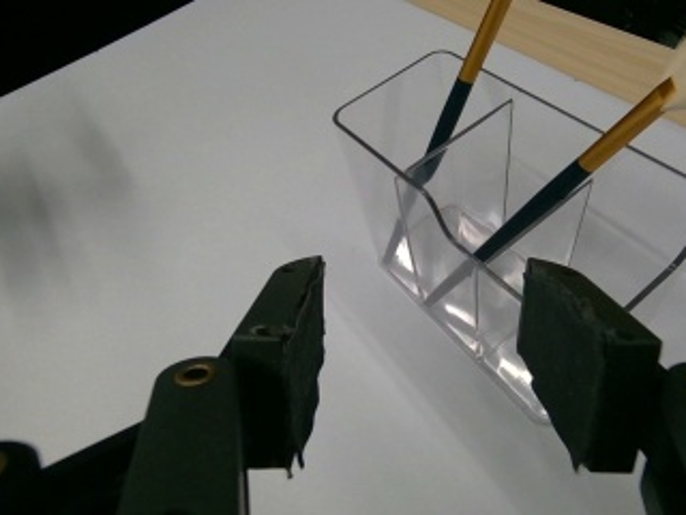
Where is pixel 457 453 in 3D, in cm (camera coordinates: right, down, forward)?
(5.0, 8.5, 19.8)

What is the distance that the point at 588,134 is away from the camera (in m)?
0.156

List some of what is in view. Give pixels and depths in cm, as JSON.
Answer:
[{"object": "thin brush", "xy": [459, 91], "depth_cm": 18.9}, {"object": "fluffy brush", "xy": [592, 151], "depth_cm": 15.0}, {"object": "holder", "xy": [639, 222], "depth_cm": 15.7}]

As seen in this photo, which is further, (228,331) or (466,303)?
(228,331)

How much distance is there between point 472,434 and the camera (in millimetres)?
201

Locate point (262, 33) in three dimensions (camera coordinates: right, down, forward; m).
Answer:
(-0.077, -0.217, 0.457)

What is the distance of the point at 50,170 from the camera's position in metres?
0.403

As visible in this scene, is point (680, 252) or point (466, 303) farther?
point (466, 303)

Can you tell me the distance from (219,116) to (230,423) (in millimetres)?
370

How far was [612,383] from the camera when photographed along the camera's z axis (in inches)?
2.62

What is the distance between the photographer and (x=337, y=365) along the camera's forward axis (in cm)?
23.6

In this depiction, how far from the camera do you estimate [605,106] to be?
0.976 ft

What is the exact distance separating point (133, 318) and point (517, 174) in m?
0.233

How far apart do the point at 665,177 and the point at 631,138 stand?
0.053 ft

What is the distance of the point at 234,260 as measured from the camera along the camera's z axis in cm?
29.5

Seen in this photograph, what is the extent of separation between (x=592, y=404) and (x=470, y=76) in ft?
0.497

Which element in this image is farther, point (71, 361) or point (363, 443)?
point (71, 361)

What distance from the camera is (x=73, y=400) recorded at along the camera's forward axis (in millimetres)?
266
